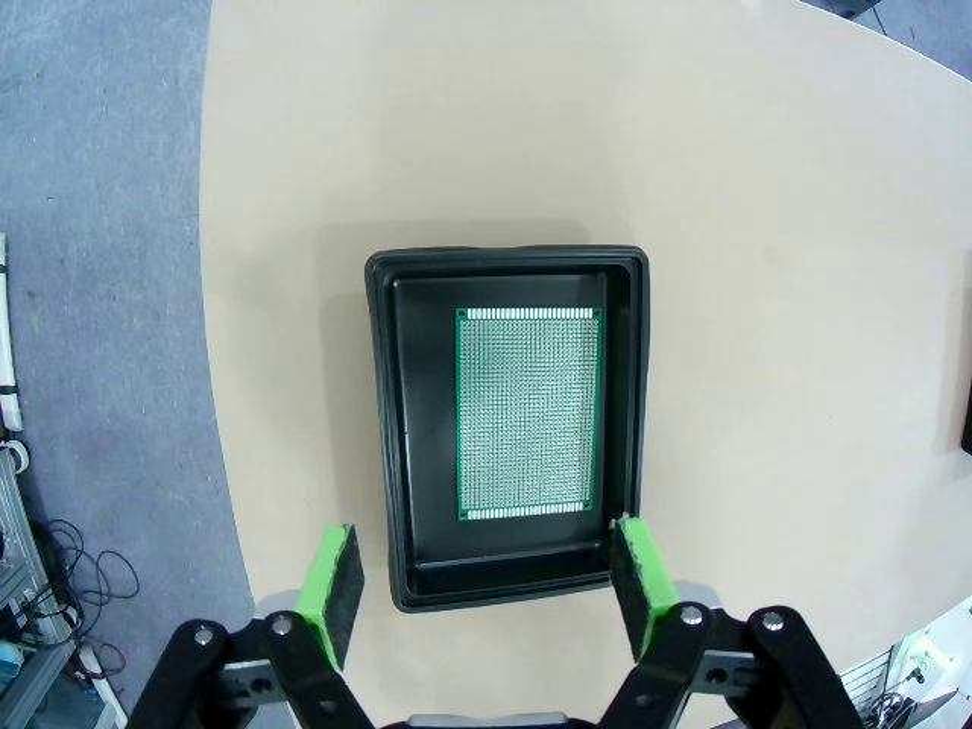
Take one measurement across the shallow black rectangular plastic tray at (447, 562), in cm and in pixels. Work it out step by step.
True size ≈ 13.4 cm
Opposite edges: (381, 433), (643, 411)
Size in the image = sqrt((643 - 381)^2 + (433 - 411)^2) = 263 px
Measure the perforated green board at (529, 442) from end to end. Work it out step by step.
True size ≈ 11.8 cm
Opposite edges: (529, 309), (529, 515)
Size in the image = 515 - 309 = 206 px
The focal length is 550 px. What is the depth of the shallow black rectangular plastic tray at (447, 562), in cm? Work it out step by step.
Depth = focal length * true size / size in the image = 550 * 13.4 / 263 = 28.0 cm
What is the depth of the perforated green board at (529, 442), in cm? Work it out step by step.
Depth = focal length * true size / size in the image = 550 * 11.8 / 206 = 31.5 cm
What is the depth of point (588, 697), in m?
0.36
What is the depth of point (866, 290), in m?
0.33
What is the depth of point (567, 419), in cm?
30.1
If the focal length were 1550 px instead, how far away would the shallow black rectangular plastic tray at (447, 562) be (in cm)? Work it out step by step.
Depth = focal length * true size / size in the image = 1550 * 13.4 / 263 = 79.0 cm
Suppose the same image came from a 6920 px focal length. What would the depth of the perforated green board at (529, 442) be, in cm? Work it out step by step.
Depth = focal length * true size / size in the image = 6920 * 11.8 / 206 = 396.4 cm
